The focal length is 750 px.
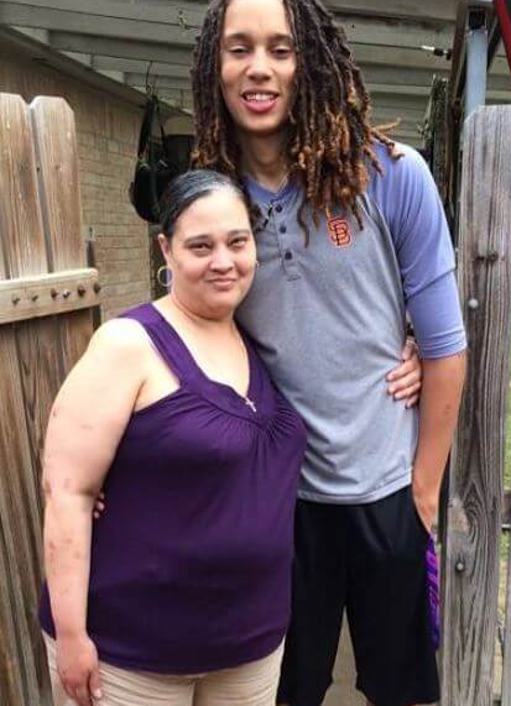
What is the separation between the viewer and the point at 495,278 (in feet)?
6.71

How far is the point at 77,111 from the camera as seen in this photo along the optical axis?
5.68 metres

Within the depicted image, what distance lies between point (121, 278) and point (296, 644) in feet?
16.3

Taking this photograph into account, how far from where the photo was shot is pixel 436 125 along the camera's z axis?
13.8 feet

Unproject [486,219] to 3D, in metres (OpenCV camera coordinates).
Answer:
(0.63, -0.36, 2.02)

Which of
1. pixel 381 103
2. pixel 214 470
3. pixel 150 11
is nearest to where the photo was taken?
pixel 214 470

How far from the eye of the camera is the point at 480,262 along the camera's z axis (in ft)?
6.71

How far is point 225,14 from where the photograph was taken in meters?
1.60

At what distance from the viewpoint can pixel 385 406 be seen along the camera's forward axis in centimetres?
173

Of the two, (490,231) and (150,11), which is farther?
(150,11)

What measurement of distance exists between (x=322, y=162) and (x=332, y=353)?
42 cm

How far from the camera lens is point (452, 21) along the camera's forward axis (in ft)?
12.0

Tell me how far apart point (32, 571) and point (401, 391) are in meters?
1.21

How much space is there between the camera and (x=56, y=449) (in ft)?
4.68

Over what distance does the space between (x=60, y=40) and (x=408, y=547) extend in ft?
13.9

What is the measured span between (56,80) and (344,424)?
176 inches

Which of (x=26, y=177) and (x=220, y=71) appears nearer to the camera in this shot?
(x=220, y=71)

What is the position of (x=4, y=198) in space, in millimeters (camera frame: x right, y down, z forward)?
(-658, -405, 1953)

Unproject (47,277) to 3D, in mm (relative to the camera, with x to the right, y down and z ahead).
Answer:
(-579, -210, 2079)

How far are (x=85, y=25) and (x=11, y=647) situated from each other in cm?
373

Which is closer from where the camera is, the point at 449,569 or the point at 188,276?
the point at 188,276

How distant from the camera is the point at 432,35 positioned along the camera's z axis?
4.25 metres

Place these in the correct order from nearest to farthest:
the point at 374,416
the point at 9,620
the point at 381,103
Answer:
the point at 374,416
the point at 9,620
the point at 381,103
